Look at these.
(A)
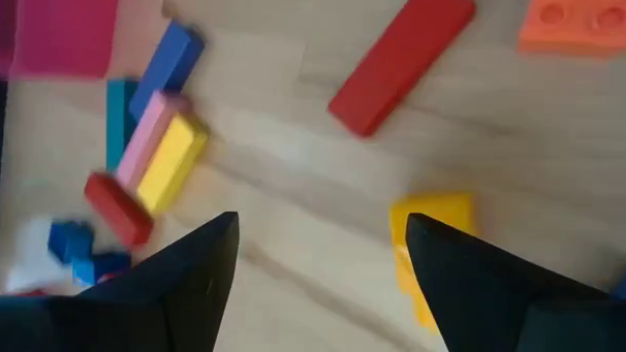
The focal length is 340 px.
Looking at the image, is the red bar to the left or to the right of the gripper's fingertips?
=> right
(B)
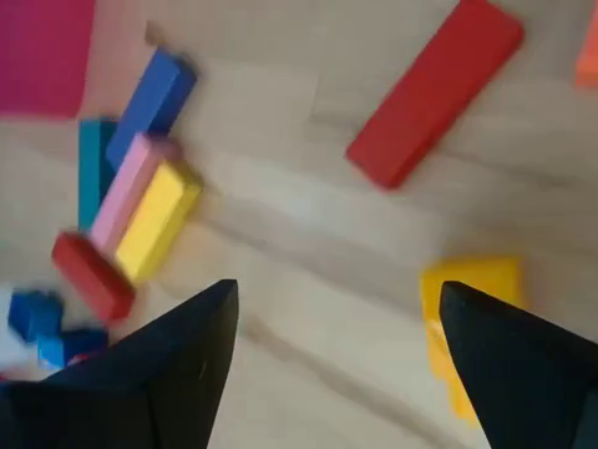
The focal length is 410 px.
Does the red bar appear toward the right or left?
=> right
